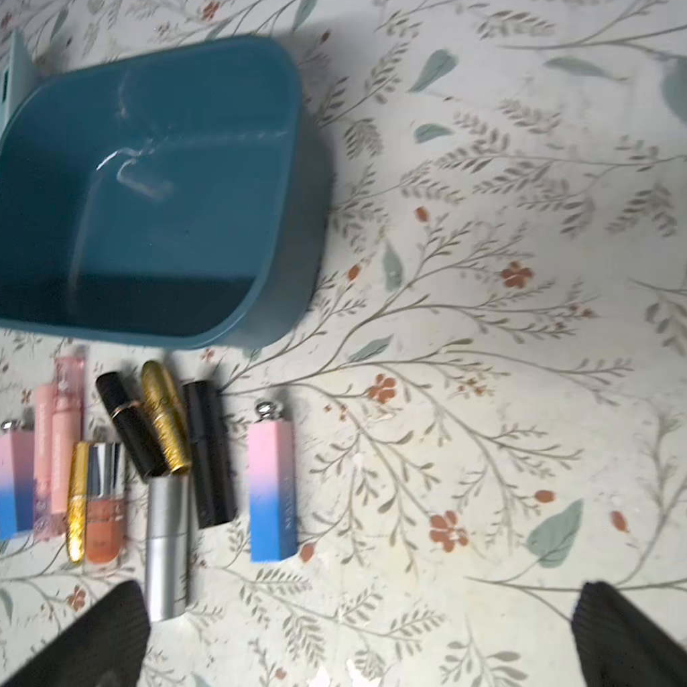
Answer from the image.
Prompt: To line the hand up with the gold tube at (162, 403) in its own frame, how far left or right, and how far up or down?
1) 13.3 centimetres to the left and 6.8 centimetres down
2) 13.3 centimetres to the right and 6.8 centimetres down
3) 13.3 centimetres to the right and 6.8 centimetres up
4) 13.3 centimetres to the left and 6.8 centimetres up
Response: 1) 13.3 centimetres to the left and 6.8 centimetres down

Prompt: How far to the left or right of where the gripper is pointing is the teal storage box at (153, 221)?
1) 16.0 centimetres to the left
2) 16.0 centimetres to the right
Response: 1) 16.0 centimetres to the left

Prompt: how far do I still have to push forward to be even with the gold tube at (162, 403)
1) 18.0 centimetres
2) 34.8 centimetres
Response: 1) 18.0 centimetres

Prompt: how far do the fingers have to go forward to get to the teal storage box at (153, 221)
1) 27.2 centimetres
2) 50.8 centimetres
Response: 1) 27.2 centimetres

